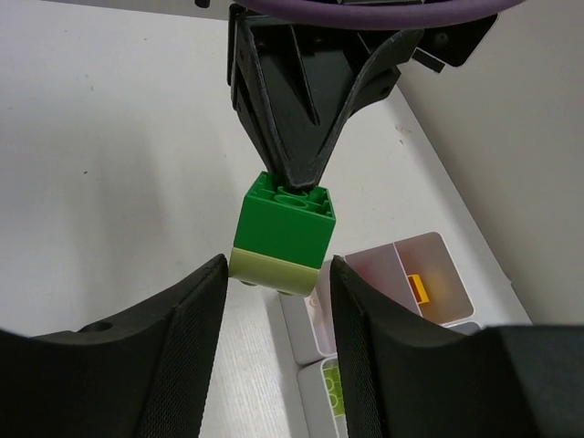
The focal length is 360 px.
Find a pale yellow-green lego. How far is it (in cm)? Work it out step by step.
Pixel: (254, 268)
Opposite edges: (229, 262), (315, 285)
Size in the image = √((315 - 229)² + (285 - 262)²) = 89 px
True size ≈ 3.2 cm
Depth = focal length · true size / size in the image = 360 · 3.2 / 89 = 12.9 cm
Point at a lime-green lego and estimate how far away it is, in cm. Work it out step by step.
Pixel: (283, 225)
Opposite edges: (241, 207), (332, 232)
Size in the image = √((332 - 241)² + (232 - 207)²) = 94 px
True size ≈ 3.2 cm
Depth = focal length · true size / size in the image = 360 · 3.2 / 94 = 12.3 cm
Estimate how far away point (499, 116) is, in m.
0.568
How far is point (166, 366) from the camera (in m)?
0.077
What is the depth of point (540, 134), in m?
0.518
